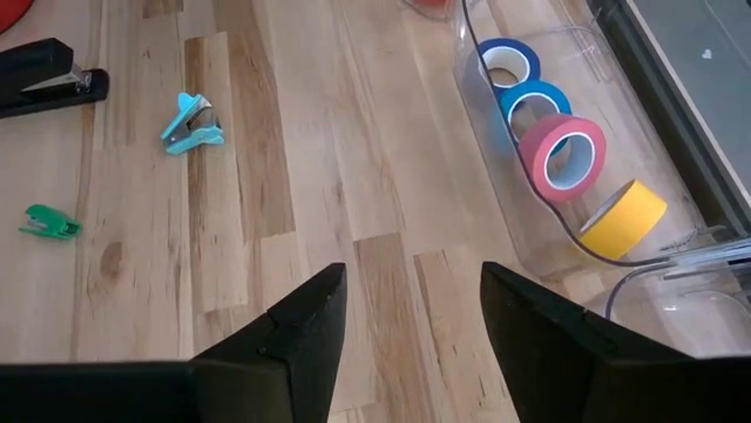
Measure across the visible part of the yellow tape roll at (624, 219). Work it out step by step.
True size ~ 5.1 cm
Opposite edges: (593, 250), (652, 192)
Size in the image = sqrt((652 - 593)**2 + (250 - 192)**2) = 83 px
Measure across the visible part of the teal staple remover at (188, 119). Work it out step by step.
True size ~ 4.8 cm
Opposite edges: (182, 93), (194, 145)
Size in the image = sqrt((194 - 182)**2 + (145 - 93)**2) = 53 px
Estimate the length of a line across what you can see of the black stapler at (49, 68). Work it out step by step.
True size ~ 6.3 cm
Opposite edges: (44, 40), (56, 107)
Size in the image = sqrt((56 - 44)**2 + (107 - 40)**2) = 68 px
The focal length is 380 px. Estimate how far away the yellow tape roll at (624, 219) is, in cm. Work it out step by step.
Depth = focal length * true size / size in the image = 380 * 5.1 / 83 = 23.3 cm
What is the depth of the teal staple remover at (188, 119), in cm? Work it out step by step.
Depth = focal length * true size / size in the image = 380 * 4.8 / 53 = 34.4 cm
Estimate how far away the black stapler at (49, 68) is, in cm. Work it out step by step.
Depth = focal length * true size / size in the image = 380 * 6.3 / 68 = 35.2 cm
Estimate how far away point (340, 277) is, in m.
0.097
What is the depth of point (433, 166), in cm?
32.8
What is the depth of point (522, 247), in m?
0.300
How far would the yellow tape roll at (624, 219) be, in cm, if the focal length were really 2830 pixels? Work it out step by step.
Depth = focal length * true size / size in the image = 2830 * 5.1 / 83 = 173.9 cm
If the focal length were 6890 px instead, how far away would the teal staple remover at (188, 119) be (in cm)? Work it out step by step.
Depth = focal length * true size / size in the image = 6890 * 4.8 / 53 = 624.0 cm
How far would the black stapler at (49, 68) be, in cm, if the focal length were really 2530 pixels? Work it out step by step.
Depth = focal length * true size / size in the image = 2530 * 6.3 / 68 = 234.4 cm
